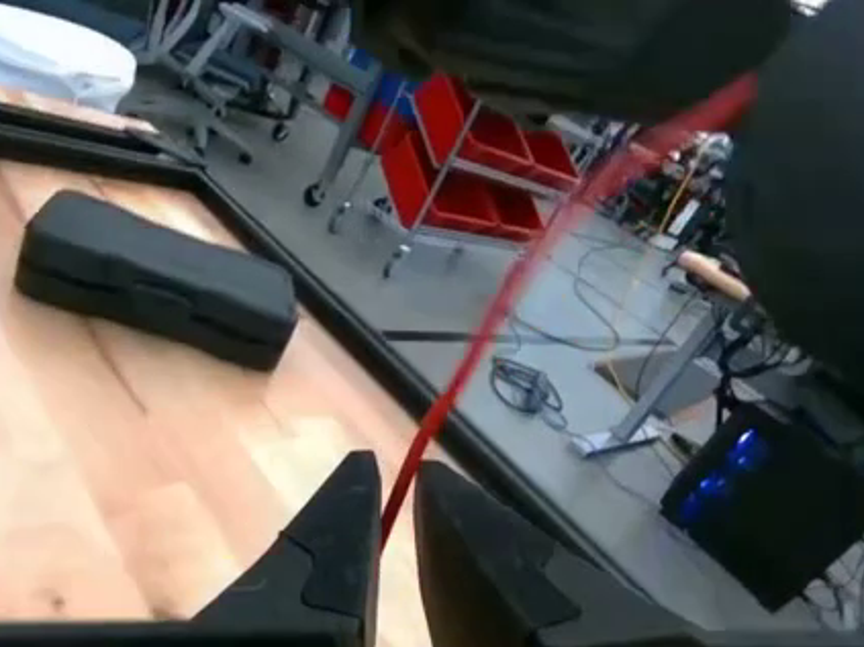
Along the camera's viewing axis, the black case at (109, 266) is 35.9 cm out.
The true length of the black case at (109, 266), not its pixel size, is 15.3 cm.
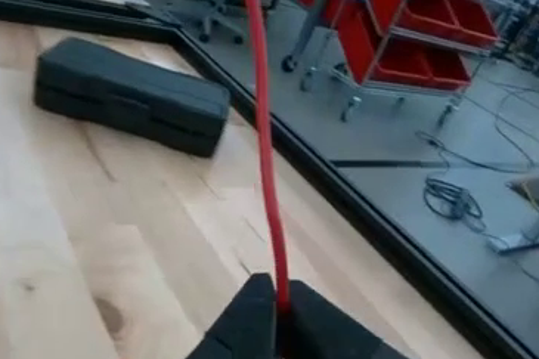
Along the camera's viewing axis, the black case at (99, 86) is 37.4 cm out.
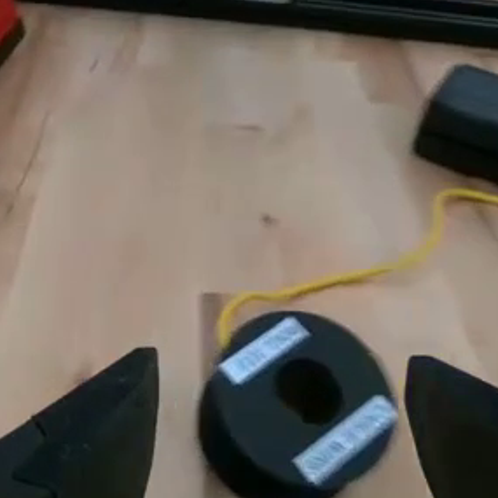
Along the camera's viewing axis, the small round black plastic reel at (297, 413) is 20.8 cm out.
